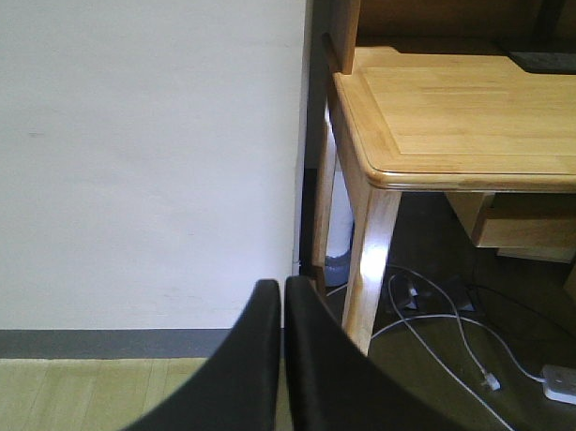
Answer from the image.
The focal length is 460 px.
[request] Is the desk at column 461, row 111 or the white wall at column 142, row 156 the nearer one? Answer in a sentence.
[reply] Comparing how far the desk at column 461, row 111 and the white wall at column 142, row 156 are from the camera, the nearer is the desk.
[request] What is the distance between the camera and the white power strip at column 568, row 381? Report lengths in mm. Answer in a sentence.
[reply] The camera sees the white power strip at column 568, row 381 at a depth of 1177 mm.
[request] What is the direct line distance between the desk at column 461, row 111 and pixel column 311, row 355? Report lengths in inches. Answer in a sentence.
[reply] Between the desk at column 461, row 111 and pixel column 311, row 355, the distance is 24.9 in.
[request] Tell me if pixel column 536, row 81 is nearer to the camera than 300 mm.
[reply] Nope.
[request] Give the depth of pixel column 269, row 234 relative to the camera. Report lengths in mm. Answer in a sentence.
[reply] Along the camera's viewing axis, pixel column 269, row 234 is 948 mm out.
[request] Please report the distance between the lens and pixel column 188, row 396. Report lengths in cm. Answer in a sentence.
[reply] From where the picture was taken, pixel column 188, row 396 is about 6.9 cm away.
